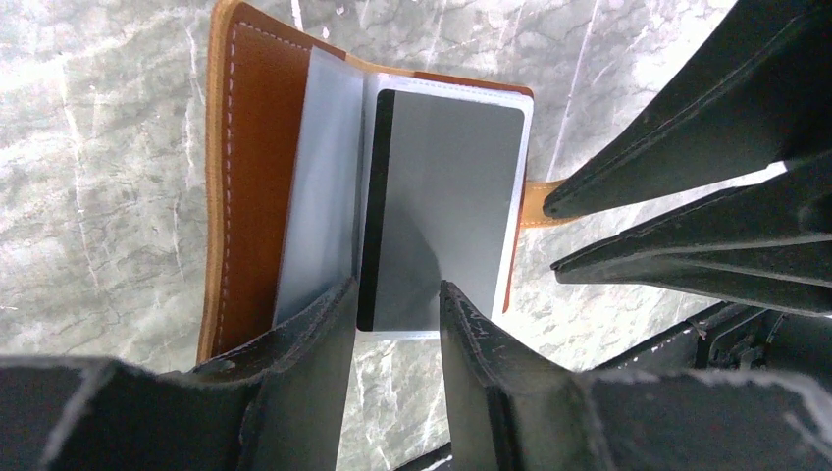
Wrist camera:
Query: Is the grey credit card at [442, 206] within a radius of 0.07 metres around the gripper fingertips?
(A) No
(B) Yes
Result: (B)
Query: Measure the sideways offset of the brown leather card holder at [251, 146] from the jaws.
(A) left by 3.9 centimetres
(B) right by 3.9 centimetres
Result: (A)
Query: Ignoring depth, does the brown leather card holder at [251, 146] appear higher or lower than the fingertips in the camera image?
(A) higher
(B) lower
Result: (A)
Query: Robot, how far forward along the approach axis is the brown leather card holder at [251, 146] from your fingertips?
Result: 1.1 centimetres
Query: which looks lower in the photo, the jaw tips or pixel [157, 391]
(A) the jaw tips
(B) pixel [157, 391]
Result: (B)
